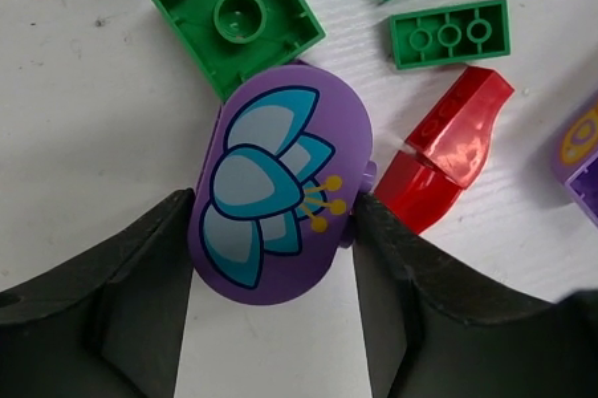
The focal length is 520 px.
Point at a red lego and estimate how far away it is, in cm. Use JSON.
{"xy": [440, 162], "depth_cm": 15.3}
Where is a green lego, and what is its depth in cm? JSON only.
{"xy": [238, 9], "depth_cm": 13.7}
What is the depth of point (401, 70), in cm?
16.0
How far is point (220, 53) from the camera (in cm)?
14.0
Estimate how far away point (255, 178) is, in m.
0.127
